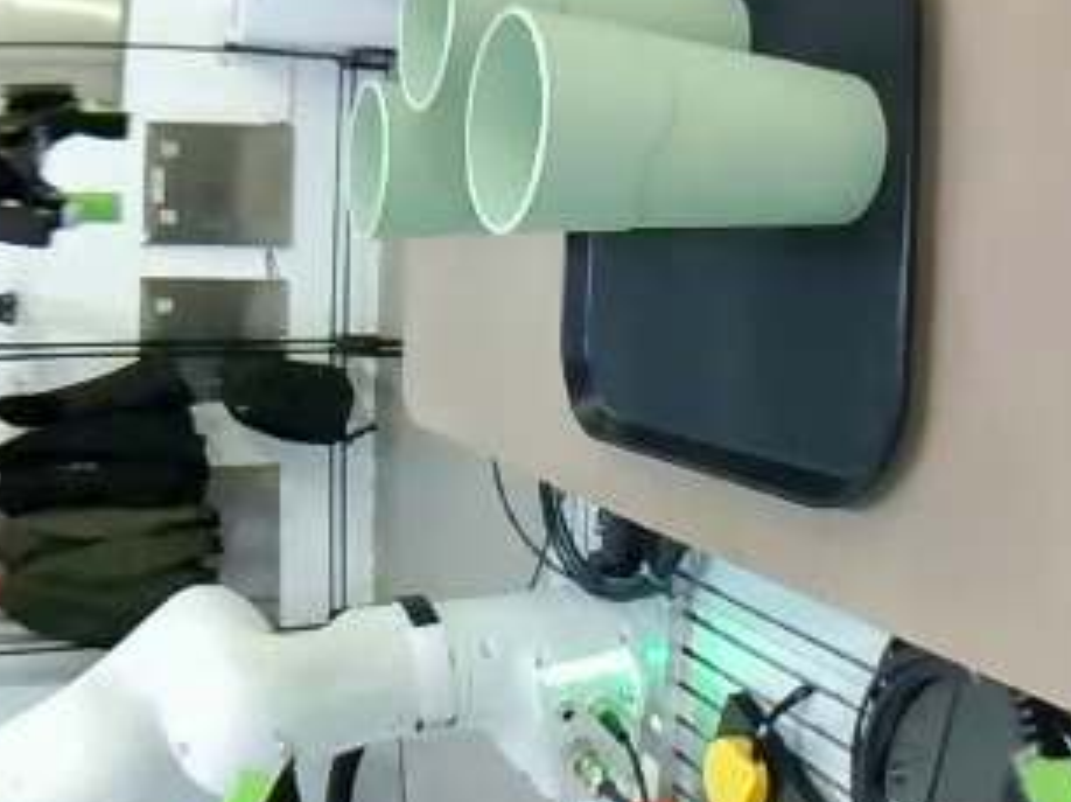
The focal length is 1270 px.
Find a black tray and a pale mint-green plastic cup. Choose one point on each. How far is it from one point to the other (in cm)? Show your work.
Black tray: at (743, 355), depth: about 62.4 cm
Pale mint-green plastic cup: at (603, 127), depth: about 44.7 cm
Difference across the image: about 9.7 cm
Depth difference = 62.4 - 44.7 = 17.7 cm
Straight-line distance = sqrt(difference across the image^2 + depth difference^2) = sqrt(9.7^2 + 17.7^2) = 20.2 cm
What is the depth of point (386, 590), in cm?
444.5
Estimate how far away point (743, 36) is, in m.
0.61
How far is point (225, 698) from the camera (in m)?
0.90
